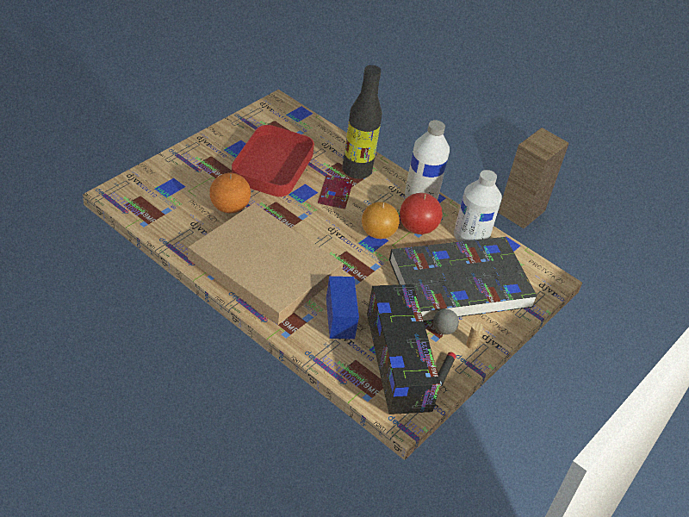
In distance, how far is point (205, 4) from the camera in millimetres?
4001

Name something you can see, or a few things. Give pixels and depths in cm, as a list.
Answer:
- cylinder [474,335]: 156.2 cm
- box [402,350]: 147.4 cm

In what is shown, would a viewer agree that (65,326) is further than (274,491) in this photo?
Yes

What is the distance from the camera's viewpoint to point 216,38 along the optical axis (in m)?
3.833

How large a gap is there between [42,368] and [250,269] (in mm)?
1221

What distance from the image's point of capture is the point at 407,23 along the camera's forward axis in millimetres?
4076

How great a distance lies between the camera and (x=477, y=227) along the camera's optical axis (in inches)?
67.85

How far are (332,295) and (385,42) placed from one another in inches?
101.53

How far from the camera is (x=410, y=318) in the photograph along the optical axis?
1.523m

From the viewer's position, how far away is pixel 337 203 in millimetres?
1802

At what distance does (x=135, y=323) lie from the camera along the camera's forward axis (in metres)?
2.751

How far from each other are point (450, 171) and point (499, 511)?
1.346 meters

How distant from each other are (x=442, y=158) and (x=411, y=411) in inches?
20.02

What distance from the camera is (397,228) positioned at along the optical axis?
5.818 feet

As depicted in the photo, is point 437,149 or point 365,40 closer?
point 437,149

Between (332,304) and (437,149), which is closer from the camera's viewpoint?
(332,304)

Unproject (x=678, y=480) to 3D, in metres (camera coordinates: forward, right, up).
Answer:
(2.579, 0.898, -0.596)

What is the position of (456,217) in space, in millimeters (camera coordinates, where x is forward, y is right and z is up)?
(1814, 213, 77)
